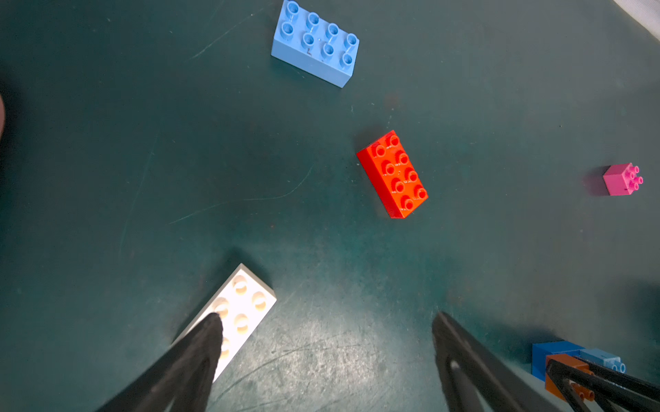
1. to reach the white brick at [246, 303] do the jaws go right? True or false?
False
